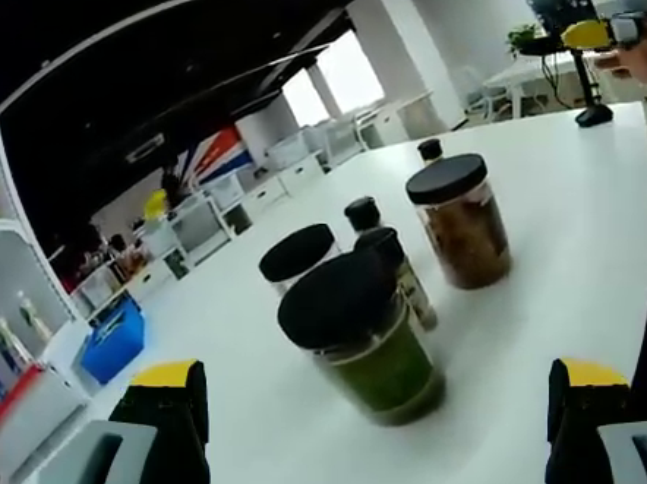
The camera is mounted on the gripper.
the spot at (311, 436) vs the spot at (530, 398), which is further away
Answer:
the spot at (311, 436)
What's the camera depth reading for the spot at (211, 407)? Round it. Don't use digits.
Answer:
thirty-five centimetres
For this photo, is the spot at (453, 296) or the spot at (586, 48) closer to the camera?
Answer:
the spot at (586, 48)
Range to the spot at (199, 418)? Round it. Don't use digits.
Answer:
nine centimetres
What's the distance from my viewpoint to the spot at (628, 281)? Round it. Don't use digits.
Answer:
seventeen centimetres
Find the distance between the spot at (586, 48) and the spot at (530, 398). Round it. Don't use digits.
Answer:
twenty-nine centimetres
